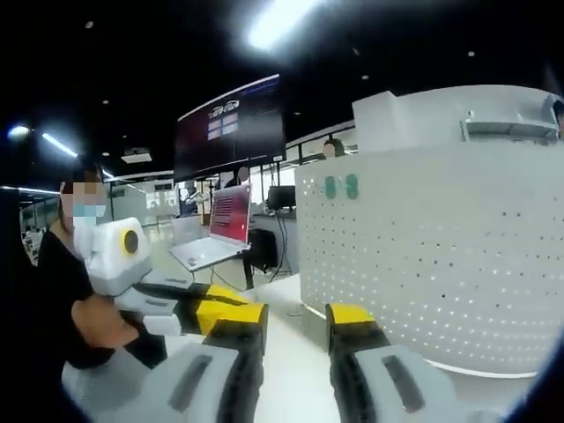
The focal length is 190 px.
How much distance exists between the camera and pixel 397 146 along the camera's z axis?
217.9 centimetres

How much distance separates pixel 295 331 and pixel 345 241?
0.788 ft

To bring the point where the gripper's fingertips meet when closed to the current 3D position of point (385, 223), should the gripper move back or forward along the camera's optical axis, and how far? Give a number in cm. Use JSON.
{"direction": "forward", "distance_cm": 14.4}

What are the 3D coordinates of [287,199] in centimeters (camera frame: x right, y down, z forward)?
(-7.7, -25.7, 293.6)

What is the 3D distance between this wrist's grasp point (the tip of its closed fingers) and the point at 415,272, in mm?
209

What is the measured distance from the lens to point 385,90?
2.12 meters

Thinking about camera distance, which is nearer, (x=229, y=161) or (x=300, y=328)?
(x=300, y=328)

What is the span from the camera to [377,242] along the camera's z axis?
0.29m

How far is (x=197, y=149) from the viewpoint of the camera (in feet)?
2.33

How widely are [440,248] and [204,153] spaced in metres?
0.83

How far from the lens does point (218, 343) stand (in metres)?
0.07

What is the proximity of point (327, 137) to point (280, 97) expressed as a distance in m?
3.69

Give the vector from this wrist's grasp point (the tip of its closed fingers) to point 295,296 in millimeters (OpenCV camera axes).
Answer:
(-2, 193, 407)

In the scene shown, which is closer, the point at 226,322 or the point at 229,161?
the point at 226,322

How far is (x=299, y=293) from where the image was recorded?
1.818ft

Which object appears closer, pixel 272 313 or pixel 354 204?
pixel 354 204

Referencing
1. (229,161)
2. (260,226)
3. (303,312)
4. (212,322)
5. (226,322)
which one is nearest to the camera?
(226,322)

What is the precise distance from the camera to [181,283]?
15.7cm

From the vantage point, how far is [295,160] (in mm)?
4625

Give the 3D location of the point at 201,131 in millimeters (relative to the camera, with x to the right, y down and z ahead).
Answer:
(-406, -375, 696)

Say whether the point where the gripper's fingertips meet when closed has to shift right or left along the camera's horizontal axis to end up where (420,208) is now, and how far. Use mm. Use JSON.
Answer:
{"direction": "right", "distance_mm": 172}

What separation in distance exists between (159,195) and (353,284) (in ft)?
20.06

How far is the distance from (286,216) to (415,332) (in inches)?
98.19

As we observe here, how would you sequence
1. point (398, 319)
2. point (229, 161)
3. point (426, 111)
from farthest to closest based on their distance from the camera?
point (426, 111), point (229, 161), point (398, 319)

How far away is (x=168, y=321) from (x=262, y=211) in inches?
131.02

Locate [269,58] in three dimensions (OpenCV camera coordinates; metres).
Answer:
(-0.306, -2.057, 1.771)

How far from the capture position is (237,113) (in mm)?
618
